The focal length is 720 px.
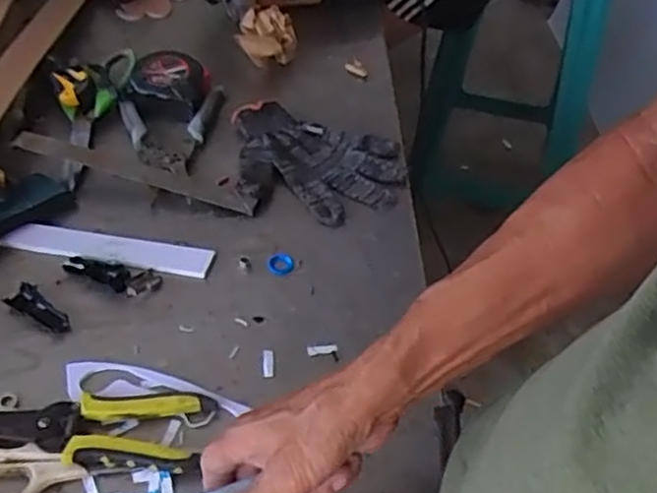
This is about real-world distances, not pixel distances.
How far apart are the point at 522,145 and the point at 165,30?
1350 mm

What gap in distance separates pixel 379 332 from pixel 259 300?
0.108 metres

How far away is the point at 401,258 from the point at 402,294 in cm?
4.0

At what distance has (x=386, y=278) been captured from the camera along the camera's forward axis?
654 mm

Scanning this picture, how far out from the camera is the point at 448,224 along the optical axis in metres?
1.765

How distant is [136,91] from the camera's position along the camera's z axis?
78.9 centimetres

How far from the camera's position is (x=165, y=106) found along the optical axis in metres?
0.783

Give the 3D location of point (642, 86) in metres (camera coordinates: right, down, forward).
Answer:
(0.811, -0.414, 1.904)

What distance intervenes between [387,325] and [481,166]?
60.86 inches

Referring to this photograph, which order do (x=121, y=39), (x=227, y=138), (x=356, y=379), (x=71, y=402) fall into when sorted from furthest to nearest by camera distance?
(x=121, y=39), (x=227, y=138), (x=71, y=402), (x=356, y=379)

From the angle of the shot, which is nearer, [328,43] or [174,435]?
[174,435]

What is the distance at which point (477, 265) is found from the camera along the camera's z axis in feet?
1.404

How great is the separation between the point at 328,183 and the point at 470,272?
1.088ft

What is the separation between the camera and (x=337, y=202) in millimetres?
717

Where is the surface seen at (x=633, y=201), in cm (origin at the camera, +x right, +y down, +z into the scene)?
(17.3, -2.6, 41.6)

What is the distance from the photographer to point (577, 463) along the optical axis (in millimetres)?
279

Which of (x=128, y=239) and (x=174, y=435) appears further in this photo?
(x=128, y=239)

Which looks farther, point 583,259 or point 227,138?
point 227,138

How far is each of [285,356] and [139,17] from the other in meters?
0.594

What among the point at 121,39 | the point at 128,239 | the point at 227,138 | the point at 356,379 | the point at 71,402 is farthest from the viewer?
the point at 121,39

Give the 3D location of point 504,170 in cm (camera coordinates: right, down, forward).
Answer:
(50.2, -21.7, 209.2)

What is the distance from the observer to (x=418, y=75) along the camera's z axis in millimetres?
1472

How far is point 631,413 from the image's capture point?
0.282 meters
